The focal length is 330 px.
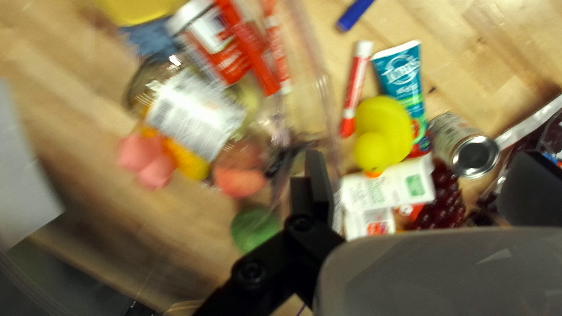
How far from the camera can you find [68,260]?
0.554 metres

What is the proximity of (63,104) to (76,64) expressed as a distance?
6.1 cm

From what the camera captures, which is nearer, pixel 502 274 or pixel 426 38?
pixel 502 274

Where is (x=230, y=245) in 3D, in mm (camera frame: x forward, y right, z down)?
(528, -83, 142)

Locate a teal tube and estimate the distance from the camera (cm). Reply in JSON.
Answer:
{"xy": [403, 78], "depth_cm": 39.4}

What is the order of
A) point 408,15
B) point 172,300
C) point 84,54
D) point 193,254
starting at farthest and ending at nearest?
1. point 172,300
2. point 193,254
3. point 84,54
4. point 408,15

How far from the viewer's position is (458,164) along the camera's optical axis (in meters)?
0.369

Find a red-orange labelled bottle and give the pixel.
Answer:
(223, 47)

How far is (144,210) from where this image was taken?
1.667 ft

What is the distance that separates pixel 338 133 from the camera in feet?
1.463

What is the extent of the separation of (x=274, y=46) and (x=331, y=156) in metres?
0.166

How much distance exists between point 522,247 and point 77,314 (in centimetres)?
65.2

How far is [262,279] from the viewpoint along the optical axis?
0.090m

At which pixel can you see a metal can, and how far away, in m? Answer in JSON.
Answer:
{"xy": [466, 146], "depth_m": 0.360}

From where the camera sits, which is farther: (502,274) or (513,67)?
(513,67)

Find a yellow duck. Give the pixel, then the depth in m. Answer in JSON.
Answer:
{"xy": [383, 134], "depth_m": 0.388}

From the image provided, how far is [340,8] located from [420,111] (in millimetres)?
156

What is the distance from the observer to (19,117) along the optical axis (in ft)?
1.494

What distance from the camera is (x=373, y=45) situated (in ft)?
1.316

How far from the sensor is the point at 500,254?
0.235ft

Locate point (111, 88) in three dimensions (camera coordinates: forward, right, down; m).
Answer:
(0.434, -0.224, -0.091)
